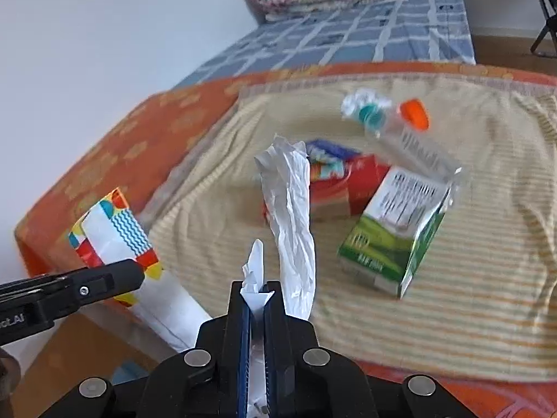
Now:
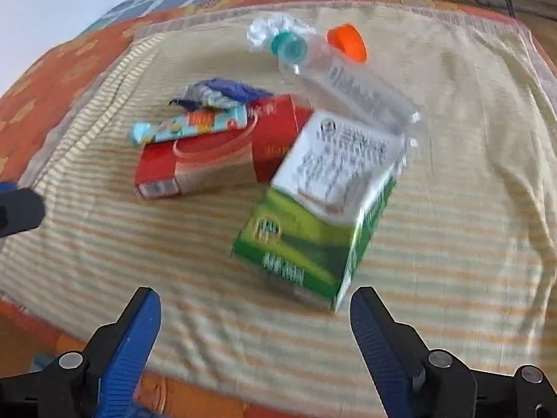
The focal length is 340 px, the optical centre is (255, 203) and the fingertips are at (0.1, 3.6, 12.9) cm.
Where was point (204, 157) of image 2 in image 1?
[314, 196]
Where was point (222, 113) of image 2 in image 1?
[326, 166]
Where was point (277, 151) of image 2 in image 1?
[365, 194]
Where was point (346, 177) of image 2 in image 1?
[410, 209]
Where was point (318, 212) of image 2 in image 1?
[392, 231]
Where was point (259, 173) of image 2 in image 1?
[353, 208]
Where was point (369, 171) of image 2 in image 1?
[424, 205]
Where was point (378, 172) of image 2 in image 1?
[430, 206]
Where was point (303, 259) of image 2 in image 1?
[383, 258]
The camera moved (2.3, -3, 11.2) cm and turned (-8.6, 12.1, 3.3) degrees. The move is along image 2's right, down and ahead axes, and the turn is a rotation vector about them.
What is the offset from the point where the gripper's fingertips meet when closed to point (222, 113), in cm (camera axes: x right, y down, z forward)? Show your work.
Same point in image 1: (326, 166)
Lens distortion: too large to triangulate
Depth ≈ 27.6 cm
Right of the camera ≈ -2.8 cm
Down from the camera ≈ -7.5 cm
Offset = (right, down, depth) - fingertips = (-2.8, -7.5, 27.6) - (0.1, 3.6, 12.9) = (-2.9, -11.1, 14.7) cm
Would closing now pinch that exact spot? no
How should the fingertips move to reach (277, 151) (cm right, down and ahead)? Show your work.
Same point in image 1: (365, 194)
Lens distortion: too large to triangulate
Depth ≈ 24.2 cm
Right of the camera = (x - centre x) · depth / focal length = (277 - 255) · 24.2 / 340 = 1.6 cm
Down from the camera = (y - centre y) · depth / focal length = (151 - 203) · 24.2 / 340 = -3.7 cm
Offset = (right, down, depth) - fingertips = (1.6, -3.7, 24.2) - (0.1, 3.6, 12.9) = (1.5, -7.3, 11.3) cm
Would closing now pinch that exact spot? no
